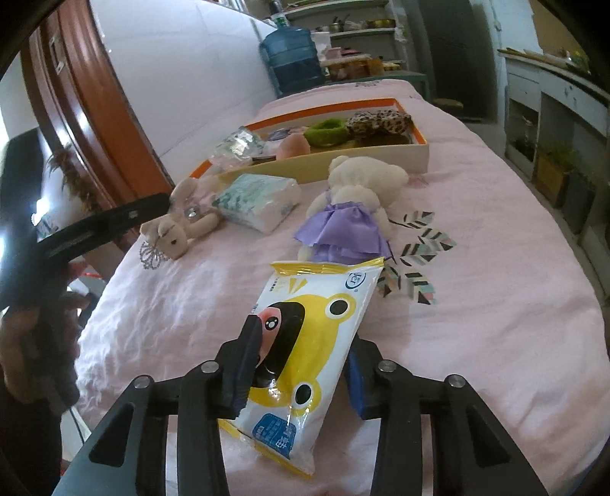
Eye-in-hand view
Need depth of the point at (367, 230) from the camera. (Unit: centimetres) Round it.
Roughly 14 cm
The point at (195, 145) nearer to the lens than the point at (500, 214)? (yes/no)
No
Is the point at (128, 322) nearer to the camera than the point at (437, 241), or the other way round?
The point at (437, 241)
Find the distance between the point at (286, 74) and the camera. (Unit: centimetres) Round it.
Roughly 99 cm
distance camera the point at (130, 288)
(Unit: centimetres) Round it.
Roughly 21 cm
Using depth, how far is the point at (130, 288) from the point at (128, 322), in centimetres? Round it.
Roughly 5 cm
